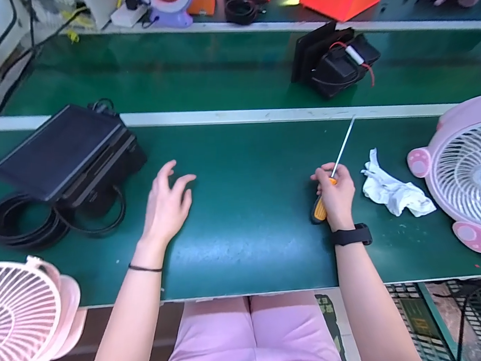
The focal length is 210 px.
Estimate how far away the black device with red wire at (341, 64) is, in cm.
61.2
